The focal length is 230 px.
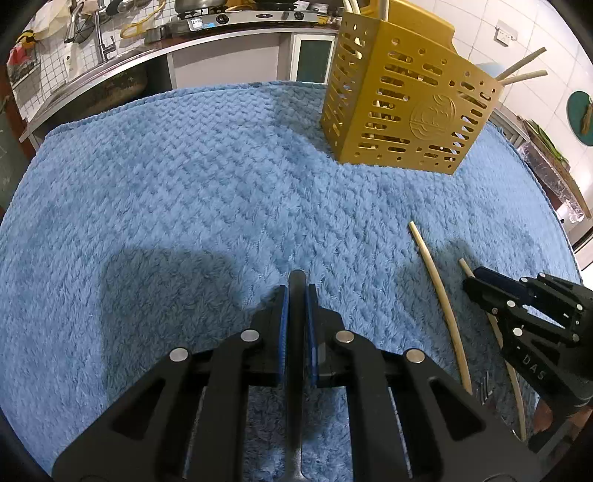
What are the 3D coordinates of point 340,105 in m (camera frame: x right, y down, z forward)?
(0.038, -0.113, 0.172)

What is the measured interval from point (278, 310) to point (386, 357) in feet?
0.15

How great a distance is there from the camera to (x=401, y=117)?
153 millimetres

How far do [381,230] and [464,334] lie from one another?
0.10 m

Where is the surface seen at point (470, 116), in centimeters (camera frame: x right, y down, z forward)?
(16.6, -11.3, 14.7)

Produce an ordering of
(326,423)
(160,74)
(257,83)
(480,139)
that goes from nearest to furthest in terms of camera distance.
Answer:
(326,423) → (257,83) → (480,139) → (160,74)

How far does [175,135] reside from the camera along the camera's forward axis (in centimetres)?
19.5

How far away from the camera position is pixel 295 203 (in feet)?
0.53

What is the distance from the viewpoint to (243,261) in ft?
0.44

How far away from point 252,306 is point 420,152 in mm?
199

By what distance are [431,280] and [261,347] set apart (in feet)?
0.43

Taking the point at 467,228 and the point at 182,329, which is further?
the point at 467,228

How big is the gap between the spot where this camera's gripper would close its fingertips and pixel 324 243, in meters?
0.04

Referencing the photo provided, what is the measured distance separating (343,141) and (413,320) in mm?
147

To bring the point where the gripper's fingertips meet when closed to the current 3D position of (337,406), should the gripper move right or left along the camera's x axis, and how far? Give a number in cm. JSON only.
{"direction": "right", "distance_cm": 2.2}

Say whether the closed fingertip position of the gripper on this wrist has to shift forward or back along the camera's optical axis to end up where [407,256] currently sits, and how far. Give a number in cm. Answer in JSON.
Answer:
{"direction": "forward", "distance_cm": 2.0}

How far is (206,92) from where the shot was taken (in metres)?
0.25

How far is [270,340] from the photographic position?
7.3 cm

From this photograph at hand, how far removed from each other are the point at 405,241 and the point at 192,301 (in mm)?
150

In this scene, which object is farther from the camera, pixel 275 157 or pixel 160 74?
pixel 160 74

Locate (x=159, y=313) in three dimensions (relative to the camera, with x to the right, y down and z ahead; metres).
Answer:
(-0.080, 0.045, 0.111)

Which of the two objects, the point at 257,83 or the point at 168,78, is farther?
the point at 168,78

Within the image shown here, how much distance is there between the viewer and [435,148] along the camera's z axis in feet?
0.60

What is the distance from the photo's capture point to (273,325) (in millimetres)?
81

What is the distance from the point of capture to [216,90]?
25.4 cm

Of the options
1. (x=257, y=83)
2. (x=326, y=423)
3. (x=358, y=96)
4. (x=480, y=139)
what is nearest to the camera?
(x=326, y=423)

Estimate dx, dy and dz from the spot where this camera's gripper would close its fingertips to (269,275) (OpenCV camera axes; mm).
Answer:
(-16, -12, 2)
